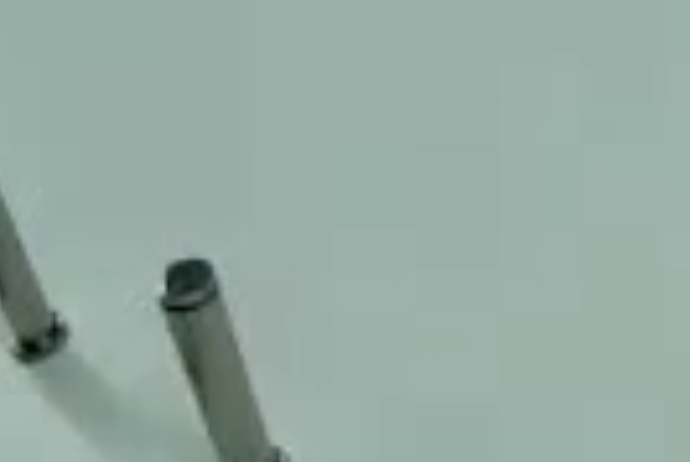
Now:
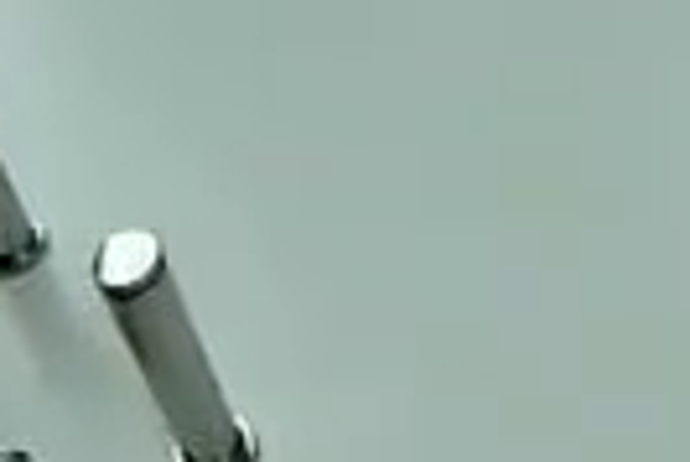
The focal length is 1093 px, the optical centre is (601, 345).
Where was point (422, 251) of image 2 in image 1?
[411, 299]
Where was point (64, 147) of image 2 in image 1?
[75, 252]
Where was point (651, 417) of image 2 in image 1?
[633, 404]
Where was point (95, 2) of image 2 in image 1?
[75, 129]
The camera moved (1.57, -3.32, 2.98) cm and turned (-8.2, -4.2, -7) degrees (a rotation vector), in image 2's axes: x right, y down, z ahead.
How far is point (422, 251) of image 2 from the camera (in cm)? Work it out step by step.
Match in image 1: (411, 299)
Lens distortion: small
Corrected for the turn = (411, 299) rotated by (8.2, 4.2, 7) degrees = (507, 124)
Shift in y = 124 - 251 = -127 px
Pixels from centre = 124 - 345 = -221 px
Depth = (focal length * move down - pixels from centre * move ahead) / shift = (1093 * (-3.32) - (-221) * 2.98) / (-127) = (-3628.76 - (-658.58)) / (-127) = -2970.18 / (-127) = 23.4 cm
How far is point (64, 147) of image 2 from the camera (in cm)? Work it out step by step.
Match in image 1: (75, 252)
Lens distortion: too large to triangulate
Estimated depth ~ 25.4 cm
